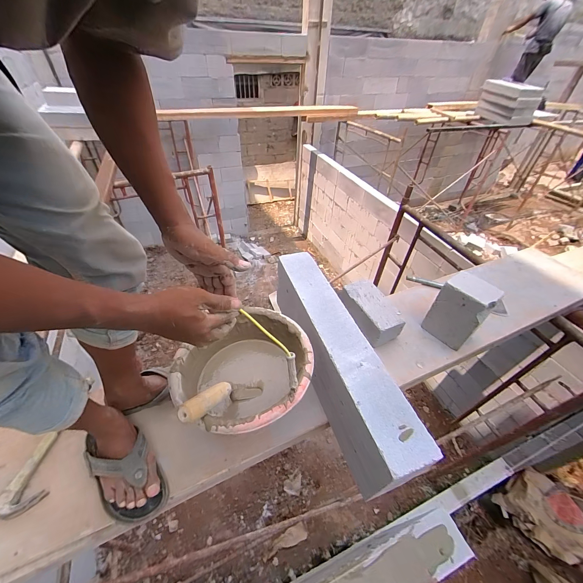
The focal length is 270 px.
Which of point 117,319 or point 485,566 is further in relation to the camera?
point 485,566

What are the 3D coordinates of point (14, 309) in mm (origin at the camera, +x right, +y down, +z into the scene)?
(-248, 16, 243)

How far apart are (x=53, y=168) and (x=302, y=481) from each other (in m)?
2.137

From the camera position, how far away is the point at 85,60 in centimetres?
30.3

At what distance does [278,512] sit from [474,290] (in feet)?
5.997

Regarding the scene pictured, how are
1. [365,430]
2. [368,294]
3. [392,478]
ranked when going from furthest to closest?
[368,294], [365,430], [392,478]

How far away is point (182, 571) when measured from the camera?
155.8 centimetres

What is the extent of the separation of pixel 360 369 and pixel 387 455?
15.7 centimetres

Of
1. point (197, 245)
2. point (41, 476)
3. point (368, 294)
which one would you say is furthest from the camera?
point (368, 294)

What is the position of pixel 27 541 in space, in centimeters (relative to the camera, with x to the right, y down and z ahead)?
(-45.8, 43.4, 47.2)

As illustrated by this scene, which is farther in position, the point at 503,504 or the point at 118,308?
the point at 503,504

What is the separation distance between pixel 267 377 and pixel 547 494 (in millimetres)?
2146

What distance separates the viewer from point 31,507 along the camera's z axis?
50.0cm

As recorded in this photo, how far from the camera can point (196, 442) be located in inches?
23.97

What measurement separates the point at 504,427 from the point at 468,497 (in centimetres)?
61.7

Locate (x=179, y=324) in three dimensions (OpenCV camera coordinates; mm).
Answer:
(-142, 42, 345)

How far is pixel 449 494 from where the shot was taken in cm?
166.9

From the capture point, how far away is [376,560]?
600mm

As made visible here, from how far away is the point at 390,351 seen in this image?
82.9 centimetres

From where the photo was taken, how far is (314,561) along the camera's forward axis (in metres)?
1.506

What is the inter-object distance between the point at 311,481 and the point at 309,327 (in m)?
1.713

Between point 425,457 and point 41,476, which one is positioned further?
point 41,476

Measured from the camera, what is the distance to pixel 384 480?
442 millimetres
